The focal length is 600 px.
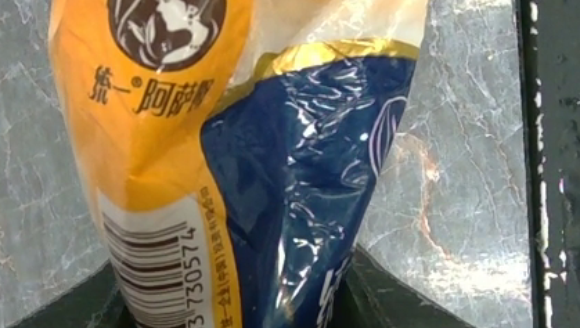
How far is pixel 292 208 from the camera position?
3.51 inches

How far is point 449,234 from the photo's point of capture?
0.29 meters

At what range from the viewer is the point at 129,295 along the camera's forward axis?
0.08m

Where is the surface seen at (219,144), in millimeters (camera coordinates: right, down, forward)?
(-10, -3, 82)

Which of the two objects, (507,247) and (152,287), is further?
(507,247)

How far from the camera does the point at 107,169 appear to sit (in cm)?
7.0

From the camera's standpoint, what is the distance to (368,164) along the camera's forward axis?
3.81 inches

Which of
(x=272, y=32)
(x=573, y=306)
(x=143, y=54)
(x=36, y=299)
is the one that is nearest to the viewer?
(x=143, y=54)

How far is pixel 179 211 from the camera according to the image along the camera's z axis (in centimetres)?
7.4

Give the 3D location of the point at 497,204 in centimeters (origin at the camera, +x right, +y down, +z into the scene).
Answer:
(9.8, 1.9, 29.0)

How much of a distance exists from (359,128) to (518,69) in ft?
0.71

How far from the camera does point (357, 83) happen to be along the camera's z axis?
9.6 centimetres

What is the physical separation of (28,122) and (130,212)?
267 millimetres

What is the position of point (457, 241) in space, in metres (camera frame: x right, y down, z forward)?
(0.080, 0.037, 0.293)

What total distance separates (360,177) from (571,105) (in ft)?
0.74

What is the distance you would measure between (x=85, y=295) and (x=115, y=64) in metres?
0.04

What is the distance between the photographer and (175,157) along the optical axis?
2.86 inches

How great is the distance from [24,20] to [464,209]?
0.24 metres

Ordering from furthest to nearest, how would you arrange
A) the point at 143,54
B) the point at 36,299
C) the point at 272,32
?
the point at 36,299 > the point at 272,32 > the point at 143,54

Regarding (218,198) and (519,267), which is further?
(519,267)

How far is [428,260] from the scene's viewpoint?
0.29 metres

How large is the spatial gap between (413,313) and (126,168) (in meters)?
0.05

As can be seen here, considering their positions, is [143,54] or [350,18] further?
[350,18]
